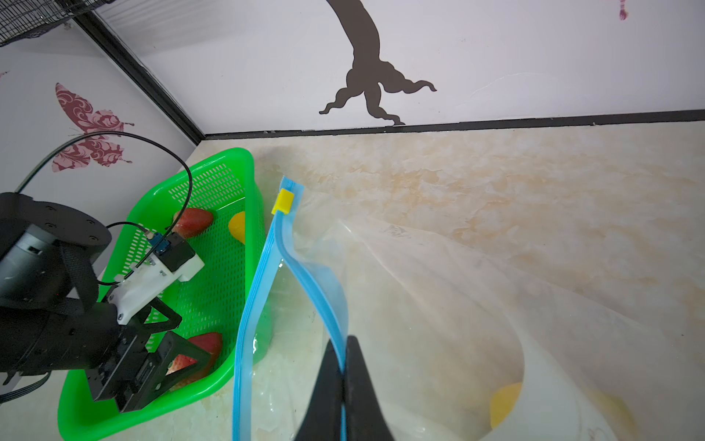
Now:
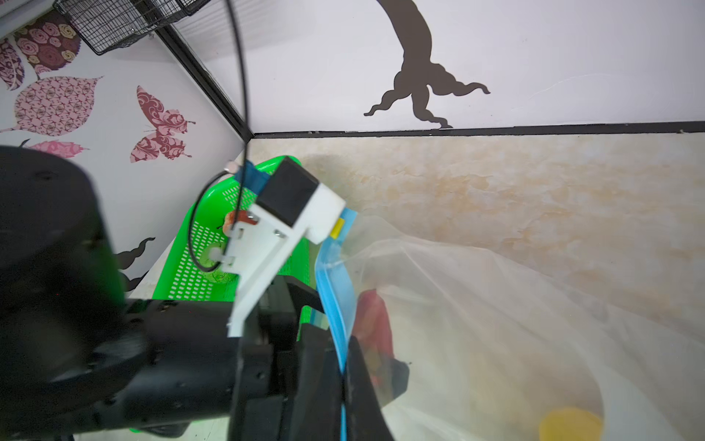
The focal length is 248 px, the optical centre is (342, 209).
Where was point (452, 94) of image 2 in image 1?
[402, 91]
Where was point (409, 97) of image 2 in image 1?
[362, 95]
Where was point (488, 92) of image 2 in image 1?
[435, 89]
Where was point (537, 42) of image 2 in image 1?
[474, 42]
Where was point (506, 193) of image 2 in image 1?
[455, 185]
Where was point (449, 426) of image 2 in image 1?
[410, 418]
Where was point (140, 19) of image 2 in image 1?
[52, 4]
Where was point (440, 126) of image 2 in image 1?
[393, 123]
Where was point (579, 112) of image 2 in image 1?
[514, 108]
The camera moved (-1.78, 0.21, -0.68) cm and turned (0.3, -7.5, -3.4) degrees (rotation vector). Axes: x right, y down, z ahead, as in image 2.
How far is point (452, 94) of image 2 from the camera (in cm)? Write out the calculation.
Same point in image 1: (402, 91)
Lens distortion: small, but non-square pixels can throw off triangulation
Depth ≈ 46.3 cm
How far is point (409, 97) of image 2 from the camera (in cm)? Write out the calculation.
Same point in image 1: (362, 95)
Lens distortion: small, but non-square pixels can throw off triangulation
Depth ≈ 50.6 cm
